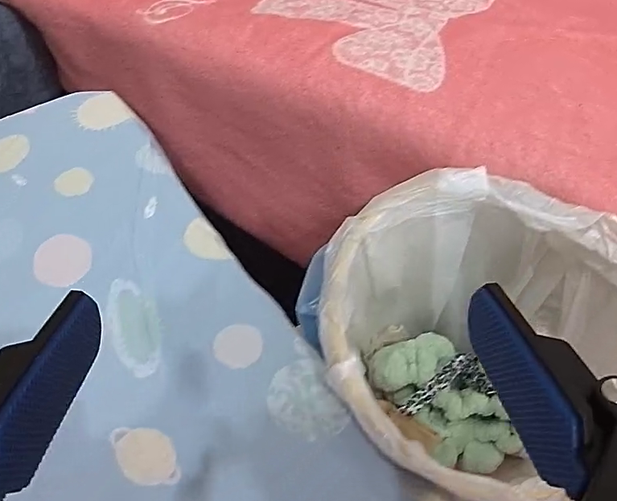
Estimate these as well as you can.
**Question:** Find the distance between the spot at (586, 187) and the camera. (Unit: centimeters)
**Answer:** 34.0 cm.

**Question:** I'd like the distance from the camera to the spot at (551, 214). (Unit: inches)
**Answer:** 13.2 in.

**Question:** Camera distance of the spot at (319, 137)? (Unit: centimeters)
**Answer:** 42.3 cm.

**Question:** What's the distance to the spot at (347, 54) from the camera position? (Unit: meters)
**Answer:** 0.411 m.

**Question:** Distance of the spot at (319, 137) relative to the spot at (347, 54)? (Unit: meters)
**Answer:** 0.078 m.

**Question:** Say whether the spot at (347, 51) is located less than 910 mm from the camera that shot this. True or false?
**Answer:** True.

